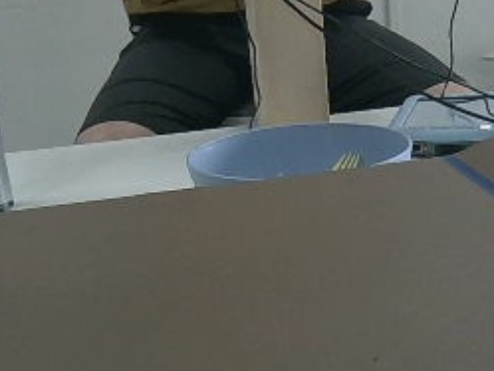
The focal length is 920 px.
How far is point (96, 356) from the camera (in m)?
0.441
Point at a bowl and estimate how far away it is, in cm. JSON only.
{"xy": [276, 151], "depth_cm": 88.2}
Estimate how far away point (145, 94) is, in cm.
145.1
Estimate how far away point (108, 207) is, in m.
0.665
